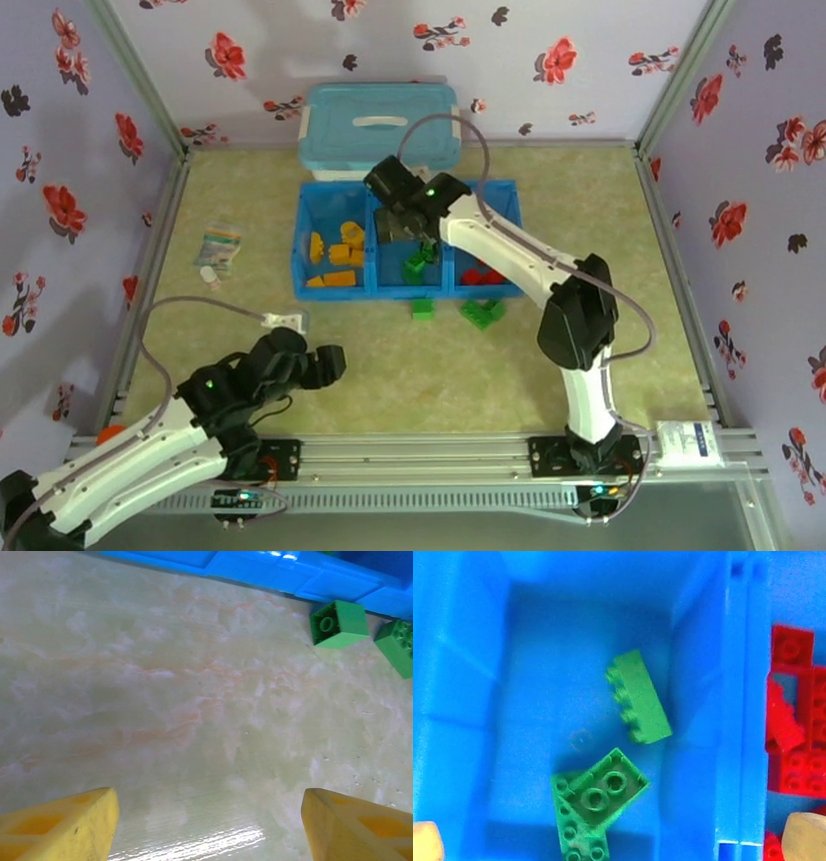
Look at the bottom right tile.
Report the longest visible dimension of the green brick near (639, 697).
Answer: Approx. 6.4 cm.
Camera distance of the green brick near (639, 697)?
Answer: Approx. 23.4 cm.
